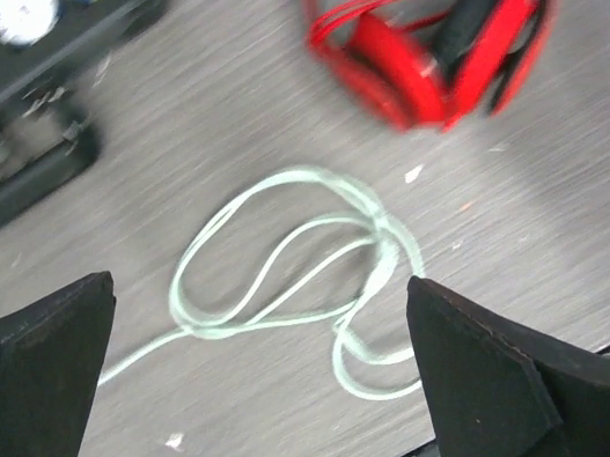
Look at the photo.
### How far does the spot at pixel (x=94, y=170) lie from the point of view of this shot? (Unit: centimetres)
36.4 cm or so.

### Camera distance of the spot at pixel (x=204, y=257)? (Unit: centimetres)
Maybe 37.6 cm.

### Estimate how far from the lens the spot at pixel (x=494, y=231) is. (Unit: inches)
15.2 in or so.

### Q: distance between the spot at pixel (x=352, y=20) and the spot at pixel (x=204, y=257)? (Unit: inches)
Approximately 7.8 in.

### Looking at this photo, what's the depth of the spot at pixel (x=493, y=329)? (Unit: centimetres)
Close to 9.9 cm.

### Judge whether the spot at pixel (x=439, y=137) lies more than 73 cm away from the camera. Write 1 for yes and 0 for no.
0

